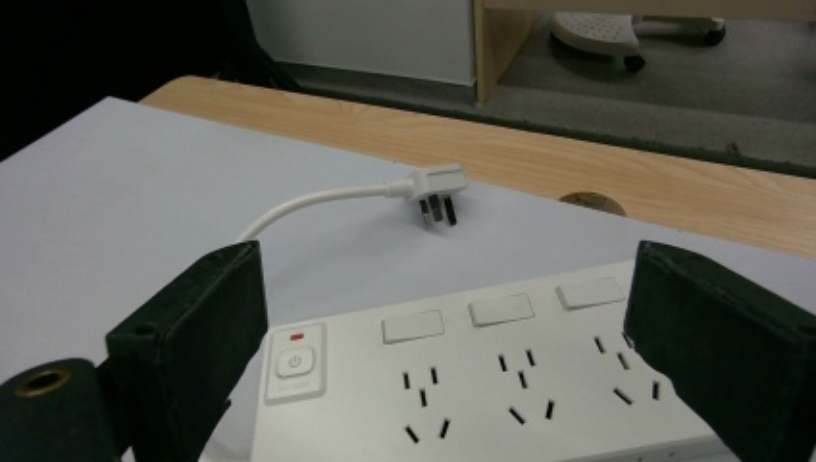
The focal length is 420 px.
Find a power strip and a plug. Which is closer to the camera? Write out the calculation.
Power strip: at (497, 372), depth: about 18.4 cm
Plug: at (437, 181), depth: about 26.1 cm
Comparison: 18.4 < 26.1
Closer: power strip
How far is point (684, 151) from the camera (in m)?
1.216
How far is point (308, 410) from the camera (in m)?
0.185
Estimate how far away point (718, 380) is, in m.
0.073
